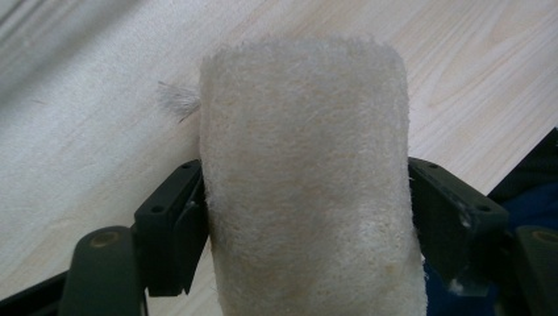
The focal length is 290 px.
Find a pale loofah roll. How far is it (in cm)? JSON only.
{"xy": [304, 100], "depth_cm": 6.6}
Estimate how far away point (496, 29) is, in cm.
13.8
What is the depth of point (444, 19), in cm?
12.8
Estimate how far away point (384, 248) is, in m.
0.071
